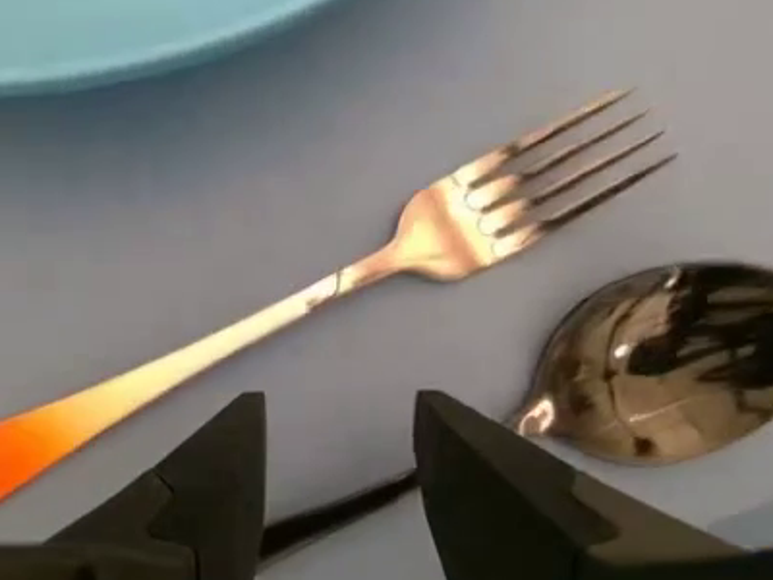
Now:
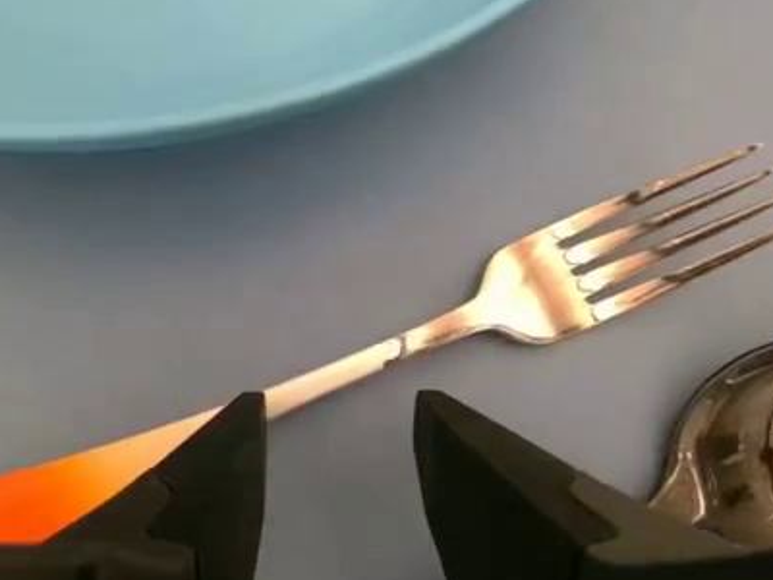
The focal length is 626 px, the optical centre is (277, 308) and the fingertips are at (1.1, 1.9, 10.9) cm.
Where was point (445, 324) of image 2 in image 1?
[371, 265]
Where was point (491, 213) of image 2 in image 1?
[407, 159]
